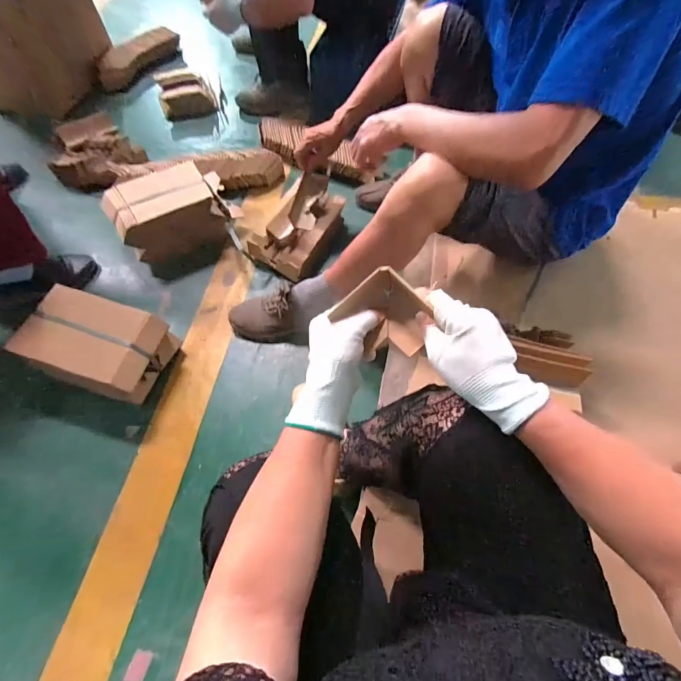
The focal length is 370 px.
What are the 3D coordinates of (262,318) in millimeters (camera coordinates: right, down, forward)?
(-185, -53, 872)

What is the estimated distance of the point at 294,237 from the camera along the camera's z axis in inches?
37.66

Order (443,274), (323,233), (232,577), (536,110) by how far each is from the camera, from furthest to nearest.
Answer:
(323,233), (443,274), (536,110), (232,577)

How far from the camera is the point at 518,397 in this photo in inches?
12.45

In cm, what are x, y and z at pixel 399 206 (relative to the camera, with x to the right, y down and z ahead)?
(9.2, -21.1, 57.7)

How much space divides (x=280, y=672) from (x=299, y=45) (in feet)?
5.363

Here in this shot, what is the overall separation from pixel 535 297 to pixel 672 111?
0.353m

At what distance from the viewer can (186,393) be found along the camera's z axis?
0.801m

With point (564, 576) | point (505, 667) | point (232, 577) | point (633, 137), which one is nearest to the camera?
point (505, 667)

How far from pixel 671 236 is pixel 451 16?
0.737m

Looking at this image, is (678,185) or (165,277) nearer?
(165,277)

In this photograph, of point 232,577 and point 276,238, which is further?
point 276,238

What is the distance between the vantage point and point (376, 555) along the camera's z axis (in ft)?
1.846

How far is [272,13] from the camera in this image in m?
1.094

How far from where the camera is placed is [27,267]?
854 mm

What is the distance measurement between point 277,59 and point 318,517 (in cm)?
150.1

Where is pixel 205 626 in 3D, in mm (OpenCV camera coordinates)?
(-98, 207, 265)

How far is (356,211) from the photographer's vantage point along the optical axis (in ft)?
3.565

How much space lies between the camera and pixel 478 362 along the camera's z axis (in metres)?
0.326

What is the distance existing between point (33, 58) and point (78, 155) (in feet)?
1.385

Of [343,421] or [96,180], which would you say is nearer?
[343,421]

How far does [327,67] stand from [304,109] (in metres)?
0.158

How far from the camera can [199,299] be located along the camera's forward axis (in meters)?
0.981
